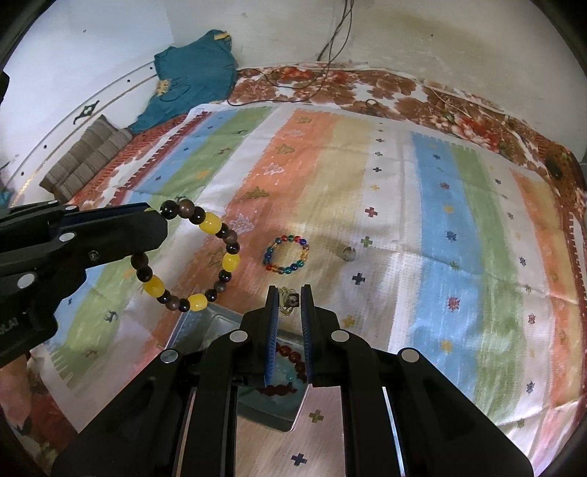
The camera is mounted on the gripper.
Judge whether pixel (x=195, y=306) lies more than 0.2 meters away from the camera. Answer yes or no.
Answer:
No.
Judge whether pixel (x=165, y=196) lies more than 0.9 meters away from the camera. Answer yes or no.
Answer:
No.
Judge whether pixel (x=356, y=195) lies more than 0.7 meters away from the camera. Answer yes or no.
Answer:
No.
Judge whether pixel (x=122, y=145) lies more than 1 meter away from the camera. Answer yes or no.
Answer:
No.
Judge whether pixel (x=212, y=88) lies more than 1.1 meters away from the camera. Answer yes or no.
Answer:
No.
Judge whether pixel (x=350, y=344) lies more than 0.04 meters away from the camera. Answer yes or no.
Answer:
Yes.
